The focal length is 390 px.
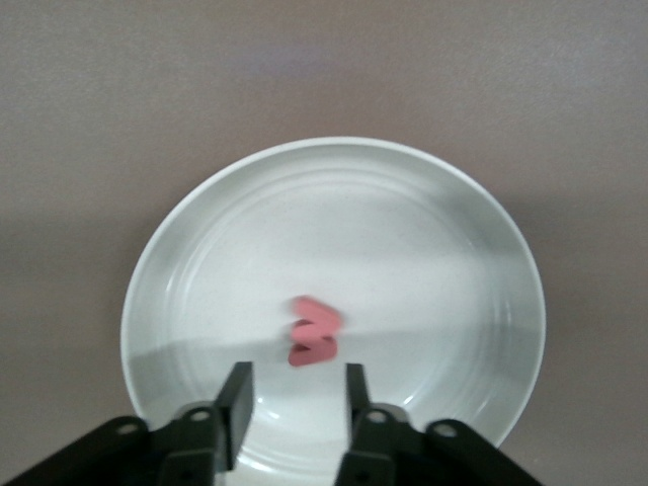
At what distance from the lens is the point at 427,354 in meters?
0.208

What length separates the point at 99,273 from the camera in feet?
0.625

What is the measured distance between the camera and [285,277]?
19.2 centimetres

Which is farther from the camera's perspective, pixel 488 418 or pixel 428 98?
pixel 488 418

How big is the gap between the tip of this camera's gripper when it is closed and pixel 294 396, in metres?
0.049

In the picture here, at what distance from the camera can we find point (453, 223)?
0.606 feet

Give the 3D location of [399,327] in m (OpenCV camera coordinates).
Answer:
(0.038, 0.043, 0.203)

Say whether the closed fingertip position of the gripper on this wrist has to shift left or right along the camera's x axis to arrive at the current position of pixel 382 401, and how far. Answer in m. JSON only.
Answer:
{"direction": "right", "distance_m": 0.041}

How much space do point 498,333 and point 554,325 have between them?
42 mm

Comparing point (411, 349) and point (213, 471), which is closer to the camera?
point (213, 471)

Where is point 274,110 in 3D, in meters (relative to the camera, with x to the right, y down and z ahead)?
(-0.024, -0.061, 0.179)

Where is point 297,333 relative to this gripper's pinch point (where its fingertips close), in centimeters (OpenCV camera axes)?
(-0.4, -1.5, 3.2)

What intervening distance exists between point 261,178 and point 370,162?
0.048 metres

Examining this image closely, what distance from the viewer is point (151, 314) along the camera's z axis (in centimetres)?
18.0

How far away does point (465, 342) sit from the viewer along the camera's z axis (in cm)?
20.5

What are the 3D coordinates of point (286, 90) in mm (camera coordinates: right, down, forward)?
(-18, -70, 177)

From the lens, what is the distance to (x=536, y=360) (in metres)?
0.188

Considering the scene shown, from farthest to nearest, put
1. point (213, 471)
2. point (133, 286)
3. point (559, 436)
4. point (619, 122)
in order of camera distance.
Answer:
point (559, 436)
point (619, 122)
point (133, 286)
point (213, 471)

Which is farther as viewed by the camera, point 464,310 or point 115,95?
point 464,310

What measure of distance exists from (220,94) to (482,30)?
0.402ft

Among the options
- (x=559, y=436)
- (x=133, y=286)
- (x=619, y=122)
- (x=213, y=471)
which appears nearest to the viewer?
(x=213, y=471)

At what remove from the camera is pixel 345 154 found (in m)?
0.167

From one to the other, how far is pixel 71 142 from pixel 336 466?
212mm

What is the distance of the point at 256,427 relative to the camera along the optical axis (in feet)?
0.686

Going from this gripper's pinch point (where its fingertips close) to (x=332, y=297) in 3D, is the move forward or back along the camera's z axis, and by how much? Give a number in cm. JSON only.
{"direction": "forward", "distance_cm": 3.3}

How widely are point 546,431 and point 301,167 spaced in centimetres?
21.0

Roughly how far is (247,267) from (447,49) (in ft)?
0.452
